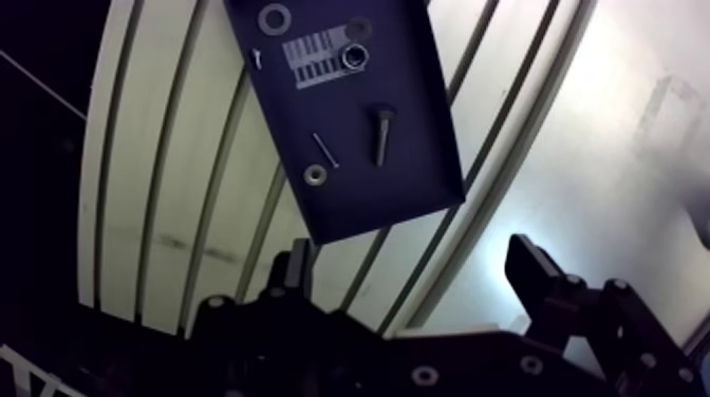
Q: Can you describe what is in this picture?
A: A dark tray holding a few pieces of metal hardware sits on a pale slatted surface, with the black jaws of a gripper in the foreground.
Q: What's the depth of the small screw at (257, 58) in this frame? Use metres. Leave out the unit.
A: 0.268
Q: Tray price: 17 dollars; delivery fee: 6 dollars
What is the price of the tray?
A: 17 dollars
Q: Tell which is farther away: the washer at (316, 174) or the spot at pixel (529, 338).
A: washer at (316, 174)
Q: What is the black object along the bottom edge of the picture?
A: It is a black mechanical gripper with two jaws.
Q: depth from camera for the thin pin at (324, 150)
Use metres. Leave out the unit.
A: 0.304
